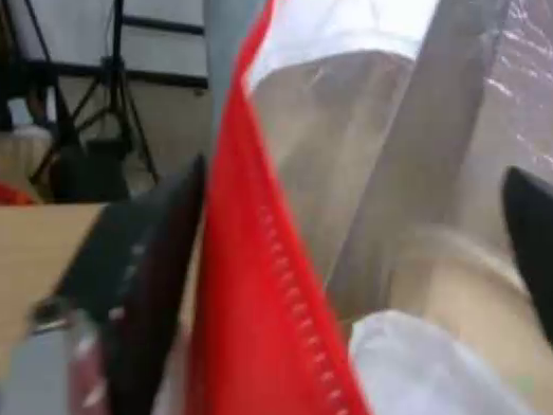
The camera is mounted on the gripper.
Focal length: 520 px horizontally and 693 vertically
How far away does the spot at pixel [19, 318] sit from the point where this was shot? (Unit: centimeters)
41.7 cm
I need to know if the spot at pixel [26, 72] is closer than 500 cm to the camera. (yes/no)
yes
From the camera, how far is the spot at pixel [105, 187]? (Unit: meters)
1.857 m
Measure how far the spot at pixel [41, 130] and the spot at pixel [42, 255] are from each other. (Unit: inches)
61.2 in
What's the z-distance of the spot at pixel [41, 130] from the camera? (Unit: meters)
1.876 m
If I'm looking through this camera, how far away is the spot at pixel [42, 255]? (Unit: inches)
18.6 in
